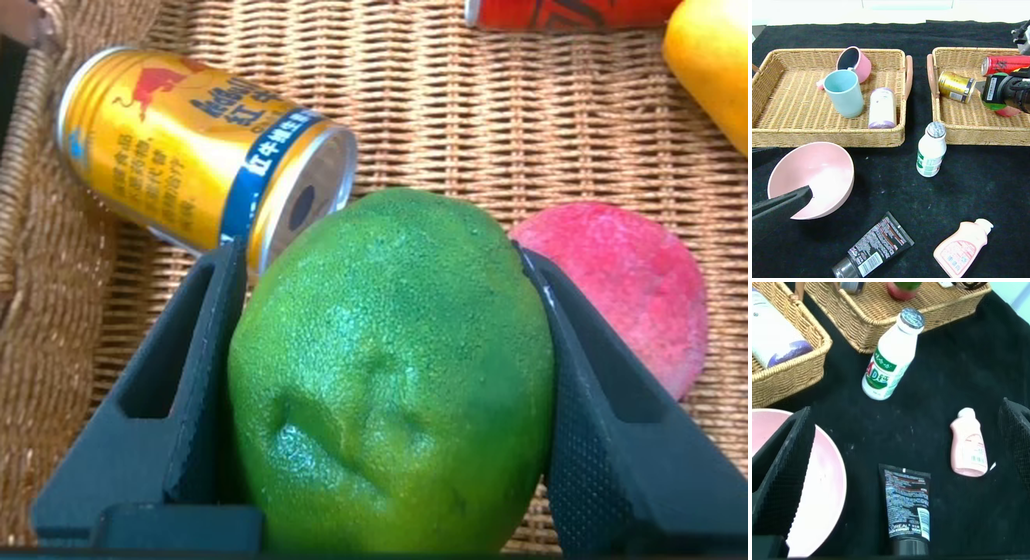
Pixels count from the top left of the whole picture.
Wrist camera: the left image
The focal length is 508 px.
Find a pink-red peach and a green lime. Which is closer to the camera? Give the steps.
Pink-red peach: at (618, 288), depth ~ 12.7 cm
Green lime: at (392, 374), depth ~ 8.1 cm
Compare the depths: 8.1 < 12.7
Closer: green lime
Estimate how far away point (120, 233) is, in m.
0.223
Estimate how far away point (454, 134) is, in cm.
22.2
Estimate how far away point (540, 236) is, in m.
0.144
